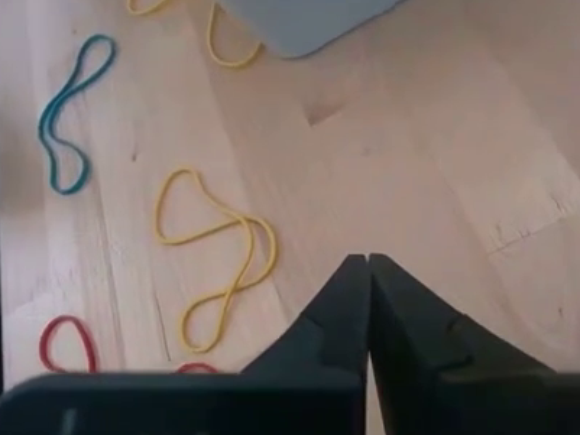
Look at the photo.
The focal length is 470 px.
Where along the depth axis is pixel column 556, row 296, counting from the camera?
about 6.8 in
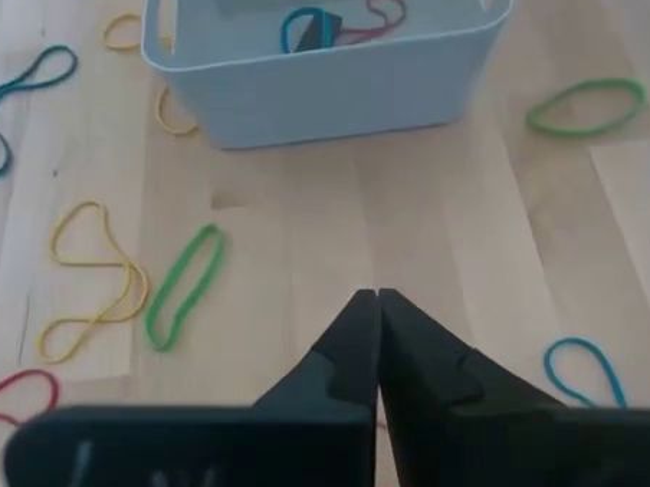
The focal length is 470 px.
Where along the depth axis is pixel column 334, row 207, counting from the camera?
about 11.3 in
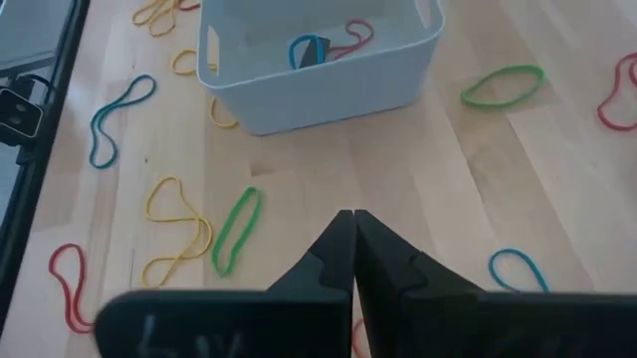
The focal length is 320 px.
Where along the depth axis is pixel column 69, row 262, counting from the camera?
about 11.5 in
